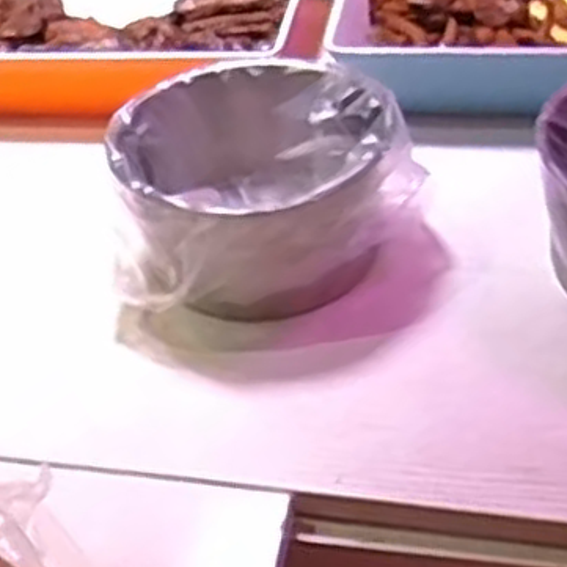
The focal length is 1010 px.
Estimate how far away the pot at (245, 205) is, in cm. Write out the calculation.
Endpoints: (110, 172), (426, 174)
Actual span ≈ 20.1 cm
Span in pixels = sqrt((426 - 110)^2 + (174 - 172)^2) = 316 px
Distance from the camera = focal length * actual span / span in pixels = 1010 * 20.1 / 316 = 64.2 cm
